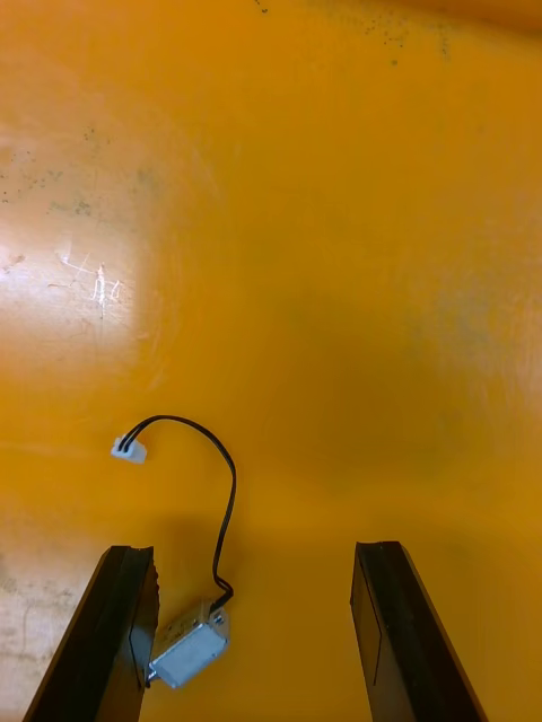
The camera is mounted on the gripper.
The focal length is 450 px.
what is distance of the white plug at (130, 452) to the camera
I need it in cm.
approximately 11.8 cm
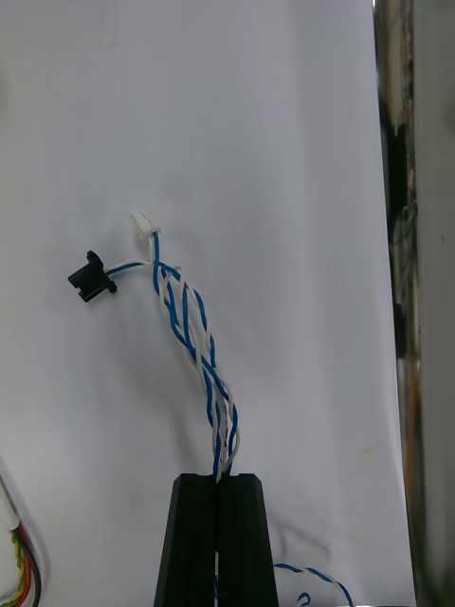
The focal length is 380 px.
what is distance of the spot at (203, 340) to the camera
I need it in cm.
approximately 12.0 cm
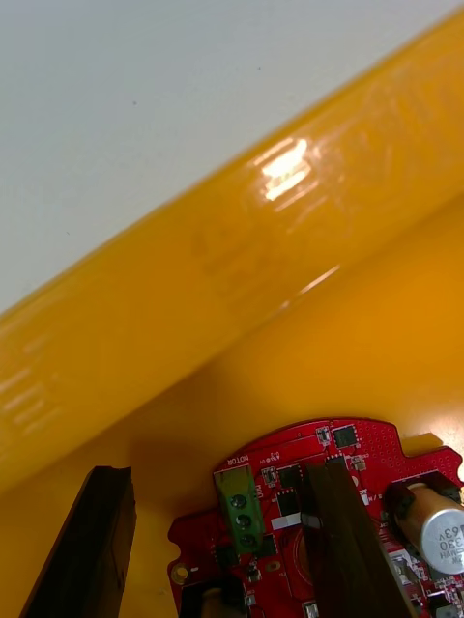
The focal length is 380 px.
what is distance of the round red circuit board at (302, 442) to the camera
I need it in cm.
approximately 10.6 cm
